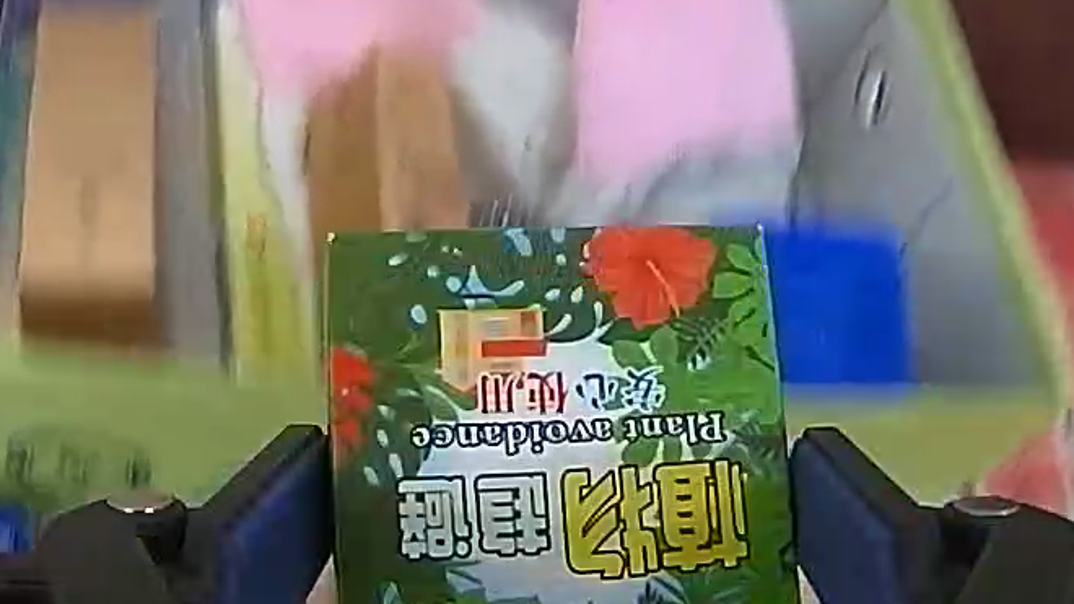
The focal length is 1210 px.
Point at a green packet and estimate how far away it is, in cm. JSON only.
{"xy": [557, 417], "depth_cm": 14.2}
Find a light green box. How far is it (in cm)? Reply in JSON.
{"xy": [51, 424], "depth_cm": 22.7}
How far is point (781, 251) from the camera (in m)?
0.285
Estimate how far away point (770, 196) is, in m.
0.333
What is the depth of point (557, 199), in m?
0.309
